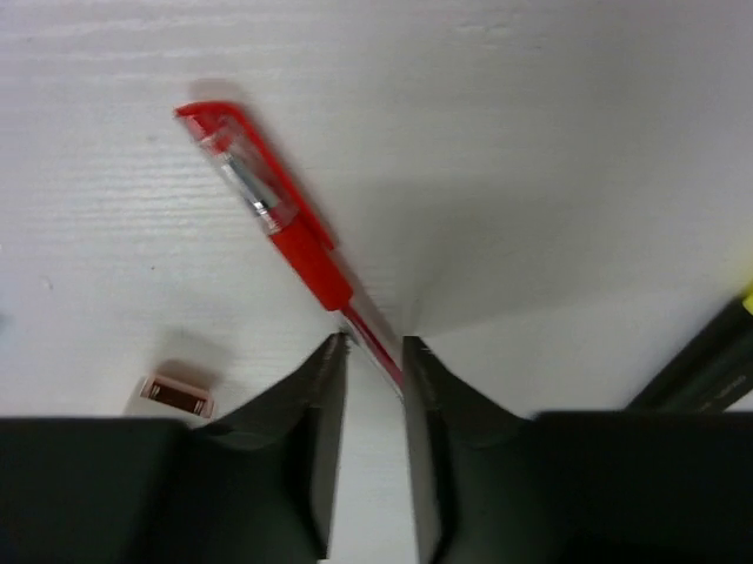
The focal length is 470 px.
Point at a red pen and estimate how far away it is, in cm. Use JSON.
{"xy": [237, 149], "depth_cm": 11.1}
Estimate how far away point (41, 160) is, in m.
0.11
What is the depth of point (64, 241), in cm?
12.8
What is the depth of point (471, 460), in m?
0.04
